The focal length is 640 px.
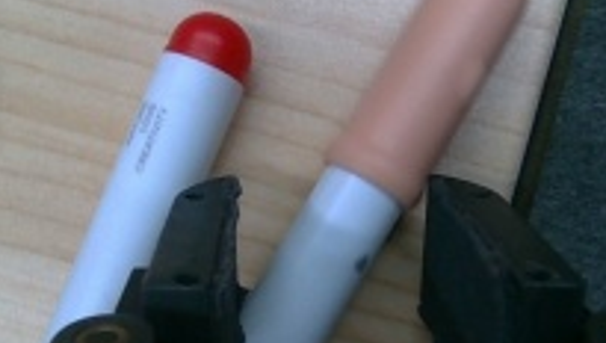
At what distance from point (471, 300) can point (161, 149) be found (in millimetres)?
54

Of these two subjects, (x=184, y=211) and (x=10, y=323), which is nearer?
(x=184, y=211)

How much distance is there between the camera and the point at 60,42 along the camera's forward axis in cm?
11.9

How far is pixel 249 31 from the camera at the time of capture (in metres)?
0.12

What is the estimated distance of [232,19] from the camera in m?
0.12

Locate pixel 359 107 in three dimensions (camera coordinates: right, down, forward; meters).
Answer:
(0.010, -0.011, 0.114)

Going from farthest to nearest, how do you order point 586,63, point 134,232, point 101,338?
point 586,63, point 134,232, point 101,338

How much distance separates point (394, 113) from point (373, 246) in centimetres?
2.3

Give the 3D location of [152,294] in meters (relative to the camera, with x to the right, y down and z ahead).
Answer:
(-0.016, 0.013, 0.066)

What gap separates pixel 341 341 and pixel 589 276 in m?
0.73

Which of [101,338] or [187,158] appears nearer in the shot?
[101,338]

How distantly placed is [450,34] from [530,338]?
0.06 metres

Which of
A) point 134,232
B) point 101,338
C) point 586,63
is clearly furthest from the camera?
point 586,63

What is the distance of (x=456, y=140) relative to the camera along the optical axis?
0.12 meters

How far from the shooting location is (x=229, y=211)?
0.266 feet

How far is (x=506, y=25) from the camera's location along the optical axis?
11.3cm

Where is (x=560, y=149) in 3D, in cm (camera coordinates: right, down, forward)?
(30.6, -2.6, 77.8)

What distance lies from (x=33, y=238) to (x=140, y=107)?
0.107ft

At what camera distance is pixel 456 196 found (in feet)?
0.28

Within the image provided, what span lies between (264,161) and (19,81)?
4.8cm

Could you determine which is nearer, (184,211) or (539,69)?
(184,211)

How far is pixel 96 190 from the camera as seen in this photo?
0.382ft

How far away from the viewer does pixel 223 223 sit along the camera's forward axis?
7.8 centimetres
